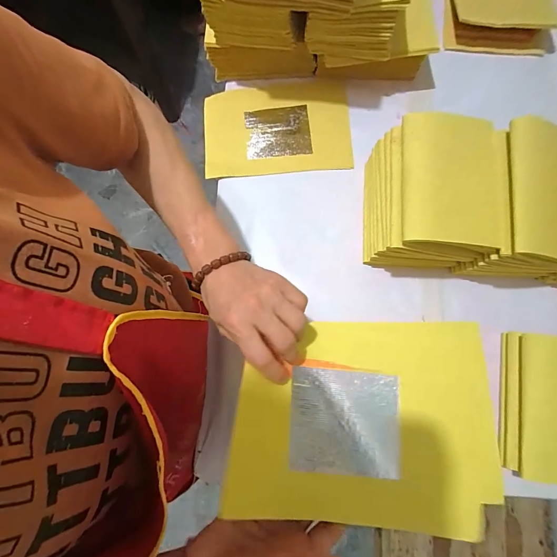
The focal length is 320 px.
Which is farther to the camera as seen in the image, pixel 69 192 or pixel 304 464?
pixel 304 464

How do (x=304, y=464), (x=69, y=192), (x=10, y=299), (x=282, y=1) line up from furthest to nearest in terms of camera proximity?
(x=282, y=1) > (x=304, y=464) > (x=69, y=192) > (x=10, y=299)

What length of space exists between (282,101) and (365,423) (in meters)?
0.488

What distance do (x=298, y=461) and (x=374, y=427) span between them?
7.8 centimetres

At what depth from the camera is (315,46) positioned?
463 mm

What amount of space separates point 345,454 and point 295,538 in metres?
0.075

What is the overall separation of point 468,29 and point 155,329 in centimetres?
65.9

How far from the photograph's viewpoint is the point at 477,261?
394 mm

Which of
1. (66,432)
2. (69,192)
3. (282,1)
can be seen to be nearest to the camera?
(66,432)

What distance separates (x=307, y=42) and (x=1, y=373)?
0.522 metres

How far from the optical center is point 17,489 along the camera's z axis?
14.2 cm

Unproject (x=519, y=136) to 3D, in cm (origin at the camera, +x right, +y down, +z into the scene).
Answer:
(28.8, -17.0, 38.2)

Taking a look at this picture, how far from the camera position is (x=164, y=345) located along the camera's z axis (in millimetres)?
240

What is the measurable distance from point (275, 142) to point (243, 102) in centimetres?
9.6

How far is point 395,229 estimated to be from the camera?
1.251ft

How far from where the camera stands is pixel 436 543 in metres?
1.021

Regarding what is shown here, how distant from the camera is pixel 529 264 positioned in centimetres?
38.2

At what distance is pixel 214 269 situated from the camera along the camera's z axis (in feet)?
0.976

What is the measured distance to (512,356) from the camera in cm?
40.7

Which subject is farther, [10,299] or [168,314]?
[168,314]

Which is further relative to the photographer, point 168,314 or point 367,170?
point 367,170

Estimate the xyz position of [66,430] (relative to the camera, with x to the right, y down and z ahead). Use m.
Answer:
(-0.112, 0.081, 0.170)

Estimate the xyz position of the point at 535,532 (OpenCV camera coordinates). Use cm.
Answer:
(84.2, 83.2, 104.9)
